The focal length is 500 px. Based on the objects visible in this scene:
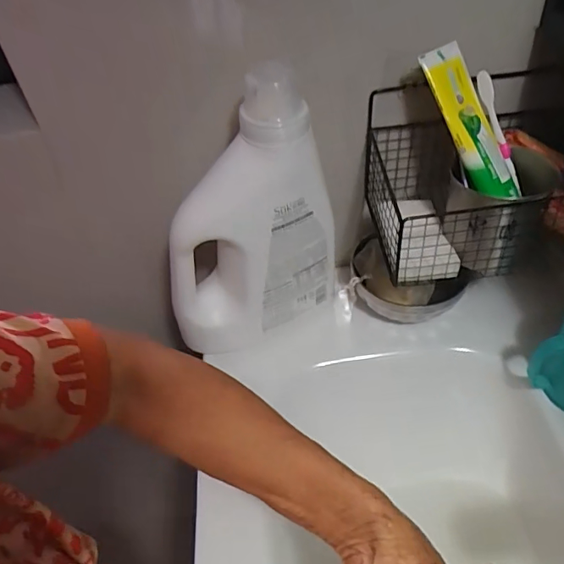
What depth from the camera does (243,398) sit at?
0.324 meters

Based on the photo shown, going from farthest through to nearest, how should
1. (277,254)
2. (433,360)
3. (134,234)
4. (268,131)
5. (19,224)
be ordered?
(134,234) → (19,224) → (433,360) → (277,254) → (268,131)

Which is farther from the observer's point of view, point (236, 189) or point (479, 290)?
point (479, 290)

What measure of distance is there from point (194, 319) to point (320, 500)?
0.288 m

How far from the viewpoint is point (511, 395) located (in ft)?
1.759

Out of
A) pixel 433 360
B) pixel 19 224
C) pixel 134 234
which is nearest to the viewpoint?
pixel 433 360

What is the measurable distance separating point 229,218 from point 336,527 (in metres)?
0.273

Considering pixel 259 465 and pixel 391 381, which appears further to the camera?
pixel 391 381

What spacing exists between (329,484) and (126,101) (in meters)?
0.425

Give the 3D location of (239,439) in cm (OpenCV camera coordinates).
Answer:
(-2.6, 9.8, 30.7)

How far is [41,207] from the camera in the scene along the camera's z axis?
63.0 cm

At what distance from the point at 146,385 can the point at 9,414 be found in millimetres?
80

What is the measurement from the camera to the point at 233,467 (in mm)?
311

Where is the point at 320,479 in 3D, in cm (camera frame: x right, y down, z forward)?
(2.3, 11.9, 29.8)

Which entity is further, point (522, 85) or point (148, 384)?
point (522, 85)

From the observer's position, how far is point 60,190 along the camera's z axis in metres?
0.628

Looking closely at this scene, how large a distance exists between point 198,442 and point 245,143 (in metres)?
0.256

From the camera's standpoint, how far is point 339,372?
583mm

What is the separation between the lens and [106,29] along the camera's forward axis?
42.0 centimetres

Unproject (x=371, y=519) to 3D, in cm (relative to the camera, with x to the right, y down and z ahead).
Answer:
(5.1, 13.5, 28.2)

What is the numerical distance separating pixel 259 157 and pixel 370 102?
0.151 m

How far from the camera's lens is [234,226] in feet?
1.512

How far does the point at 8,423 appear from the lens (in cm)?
26.1
